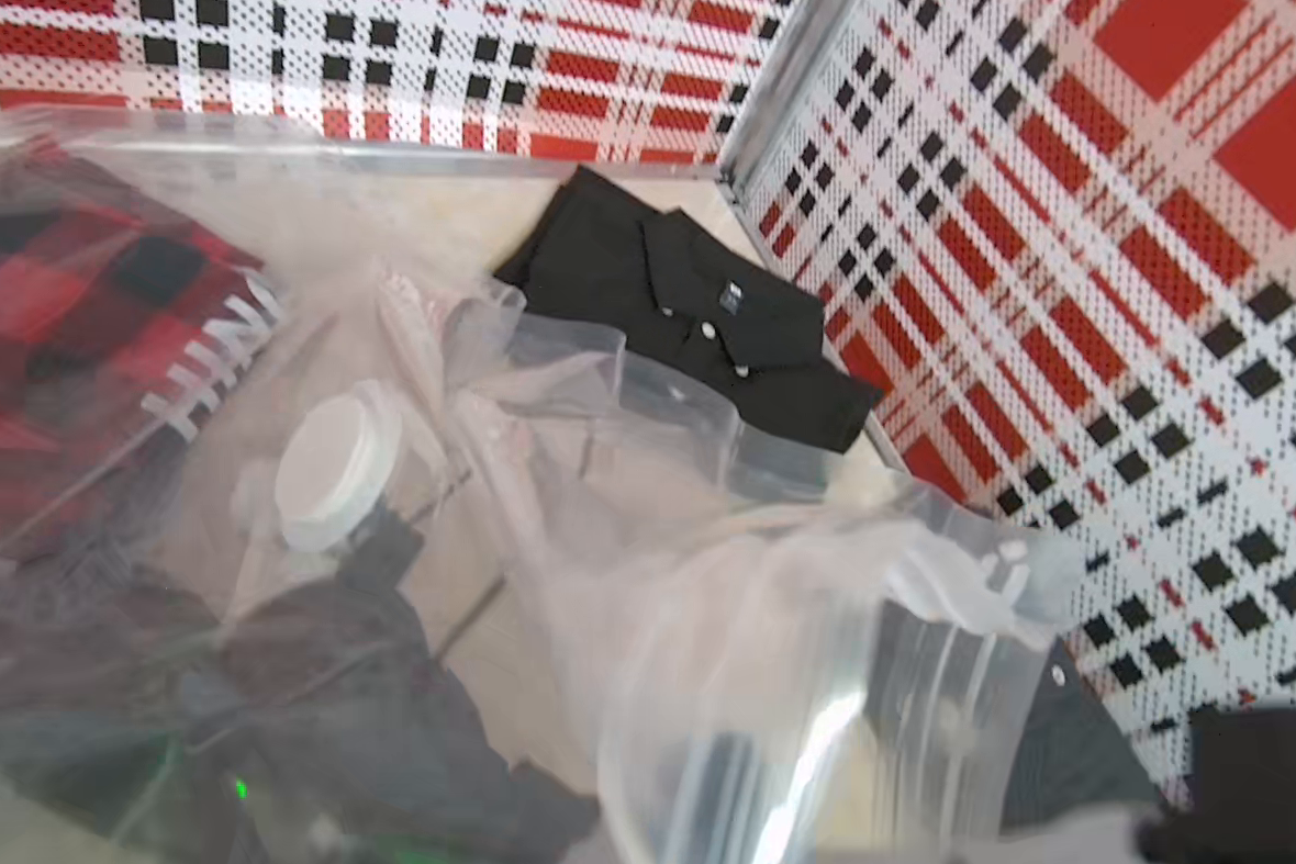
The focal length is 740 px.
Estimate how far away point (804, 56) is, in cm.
70.8
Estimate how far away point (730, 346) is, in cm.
58.5
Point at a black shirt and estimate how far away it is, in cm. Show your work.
Pixel: (623, 266)
Edges: (536, 225), (877, 401)
Size in pixels = sqrt((877 - 536)^2 + (401 - 225)^2) = 384 px
Real size ≈ 30.4 cm
Depth = focal length * real size / size in pixels = 740 * 30.4 / 384 = 58.6 cm
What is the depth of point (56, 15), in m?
0.457
